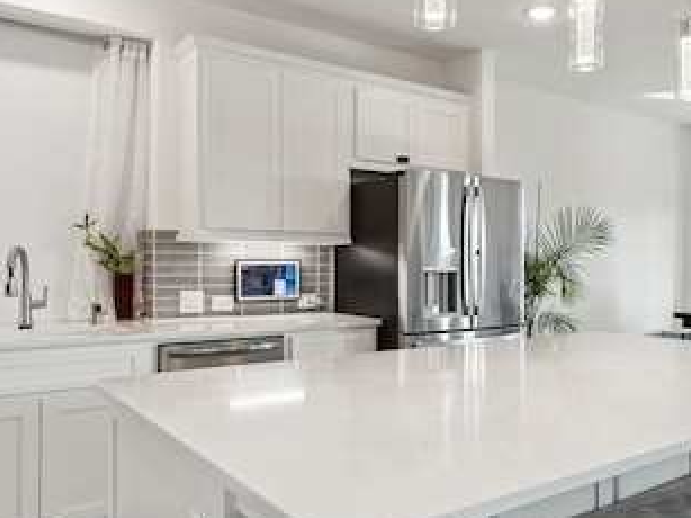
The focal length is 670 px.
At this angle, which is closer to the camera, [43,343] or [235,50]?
[43,343]

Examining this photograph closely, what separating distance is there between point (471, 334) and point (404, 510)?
3150 millimetres

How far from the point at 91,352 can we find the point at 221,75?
154 centimetres

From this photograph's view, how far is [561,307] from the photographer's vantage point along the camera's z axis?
5421 mm

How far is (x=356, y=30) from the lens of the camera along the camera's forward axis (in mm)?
4231

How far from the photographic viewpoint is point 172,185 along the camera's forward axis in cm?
386

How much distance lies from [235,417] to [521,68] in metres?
4.13

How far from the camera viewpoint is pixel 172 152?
3871mm

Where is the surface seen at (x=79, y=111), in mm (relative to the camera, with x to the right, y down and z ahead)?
(-1323, -760, 3850)

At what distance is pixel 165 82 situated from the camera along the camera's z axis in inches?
152

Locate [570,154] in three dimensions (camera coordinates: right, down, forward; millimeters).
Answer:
(1991, -925, 5643)

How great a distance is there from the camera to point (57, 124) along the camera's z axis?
12.4ft

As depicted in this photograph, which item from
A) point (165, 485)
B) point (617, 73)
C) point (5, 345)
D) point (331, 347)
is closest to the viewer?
point (165, 485)

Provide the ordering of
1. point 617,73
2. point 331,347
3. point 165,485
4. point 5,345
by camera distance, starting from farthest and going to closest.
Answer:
point 617,73 > point 331,347 > point 5,345 > point 165,485

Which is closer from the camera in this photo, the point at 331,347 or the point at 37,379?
the point at 37,379

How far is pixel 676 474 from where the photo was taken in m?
1.83

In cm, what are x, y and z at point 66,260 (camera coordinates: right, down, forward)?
(-137, 1, 379)

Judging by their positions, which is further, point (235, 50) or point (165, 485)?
point (235, 50)

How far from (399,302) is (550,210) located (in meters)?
2.38

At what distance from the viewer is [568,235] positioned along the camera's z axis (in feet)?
18.1

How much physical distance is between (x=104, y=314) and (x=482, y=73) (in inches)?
108

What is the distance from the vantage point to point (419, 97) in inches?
171

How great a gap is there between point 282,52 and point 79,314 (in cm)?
180
